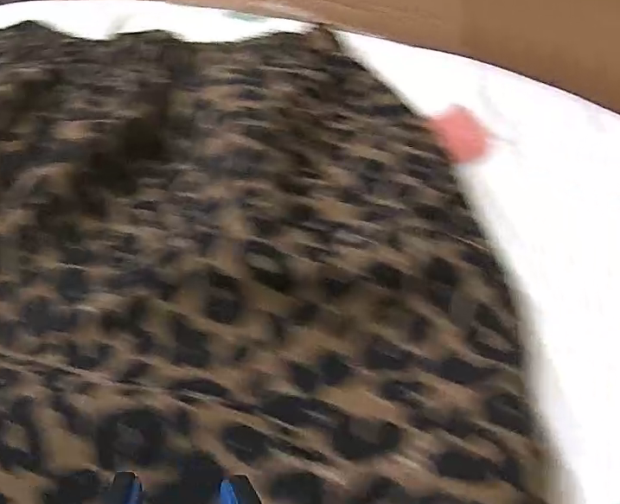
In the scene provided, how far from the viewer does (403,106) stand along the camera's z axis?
1.215ft

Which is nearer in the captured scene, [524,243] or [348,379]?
[348,379]

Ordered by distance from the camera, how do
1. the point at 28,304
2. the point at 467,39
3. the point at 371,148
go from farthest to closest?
1. the point at 467,39
2. the point at 371,148
3. the point at 28,304

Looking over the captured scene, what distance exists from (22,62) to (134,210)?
20.2 cm

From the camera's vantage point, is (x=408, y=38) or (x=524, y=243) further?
(x=408, y=38)

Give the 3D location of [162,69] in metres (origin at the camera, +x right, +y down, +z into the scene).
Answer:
(-0.089, -0.117, 0.390)

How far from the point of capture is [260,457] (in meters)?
0.204

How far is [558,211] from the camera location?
31.5 cm

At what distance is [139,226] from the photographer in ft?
1.045

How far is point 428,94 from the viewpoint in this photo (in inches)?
15.59

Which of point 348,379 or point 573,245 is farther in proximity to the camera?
point 573,245

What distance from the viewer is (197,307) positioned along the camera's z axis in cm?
26.5

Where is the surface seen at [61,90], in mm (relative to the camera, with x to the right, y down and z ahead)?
(-160, -112, 397)

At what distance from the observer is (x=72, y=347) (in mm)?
259

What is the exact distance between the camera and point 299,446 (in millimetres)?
213

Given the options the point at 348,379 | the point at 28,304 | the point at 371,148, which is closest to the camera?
the point at 348,379

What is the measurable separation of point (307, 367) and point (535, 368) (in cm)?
9.7

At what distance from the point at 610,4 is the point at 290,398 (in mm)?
296

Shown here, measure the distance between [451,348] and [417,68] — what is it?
23.6 centimetres

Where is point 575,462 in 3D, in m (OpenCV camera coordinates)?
(0.104, 0.075, 0.220)

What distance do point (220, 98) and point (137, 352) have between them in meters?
0.160

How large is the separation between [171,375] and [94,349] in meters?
0.039

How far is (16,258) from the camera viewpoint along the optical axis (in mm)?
294
